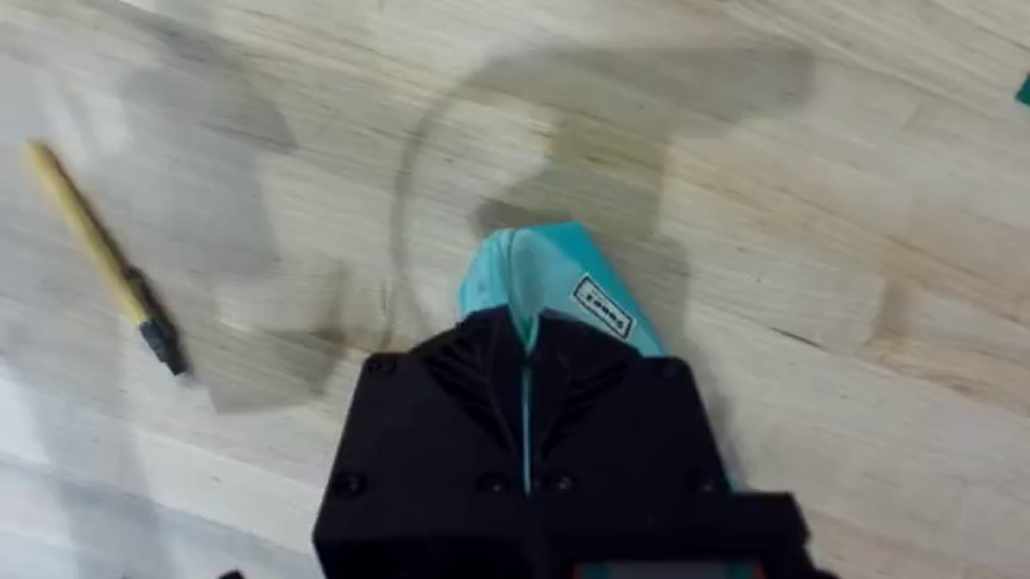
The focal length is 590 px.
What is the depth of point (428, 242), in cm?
31.7
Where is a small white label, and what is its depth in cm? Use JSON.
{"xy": [588, 291], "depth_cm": 23.3}
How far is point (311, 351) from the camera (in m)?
0.33
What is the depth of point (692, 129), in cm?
29.7
